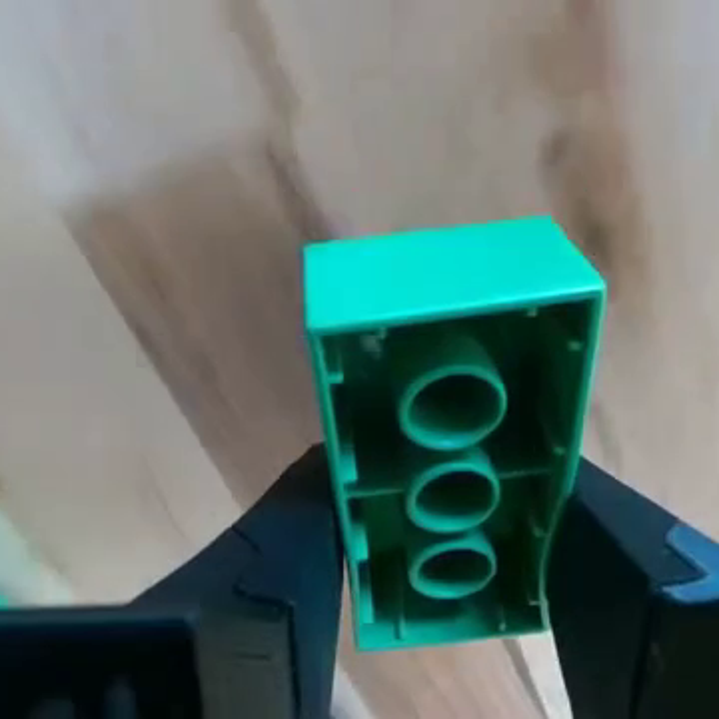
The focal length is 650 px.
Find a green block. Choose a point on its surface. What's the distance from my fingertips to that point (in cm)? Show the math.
Where the fingertips would meet: pixel (435, 471), depth ≈ 10.9 cm
Green block: pixel (454, 310), depth ≈ 6.8 cm
Ahead = object depth - fingertip depth = 6.8 - 10.9 = -4.1 cm
Right of the fingertips ≈ -0.2 cm
Down from the fingertips ≈ -2.4 cm
Total distance = √(ahead² + right² + down²) = √((-4.1)² + (-0.2)² + (-2.4)²) = 4.8 cm
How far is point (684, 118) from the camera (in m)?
0.097
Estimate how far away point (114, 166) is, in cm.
10.2
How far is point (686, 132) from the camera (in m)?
0.098
